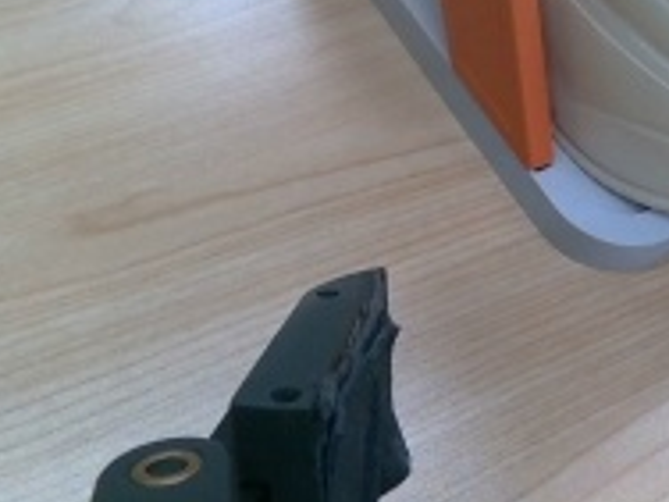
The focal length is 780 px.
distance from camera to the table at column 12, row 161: 197 mm
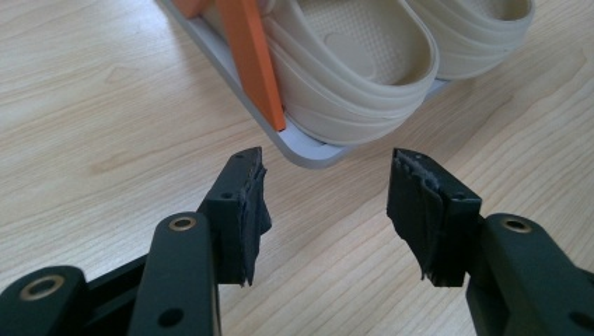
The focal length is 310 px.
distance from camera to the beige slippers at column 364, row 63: 183 mm
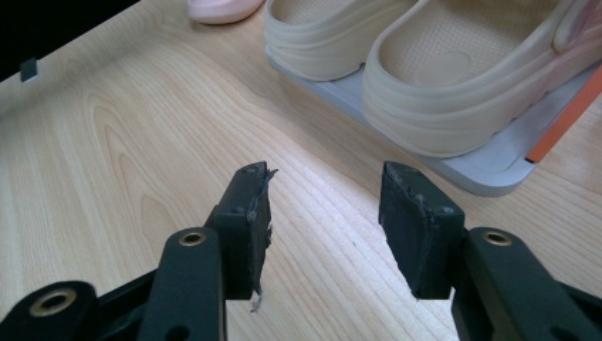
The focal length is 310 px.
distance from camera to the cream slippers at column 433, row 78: 192 mm
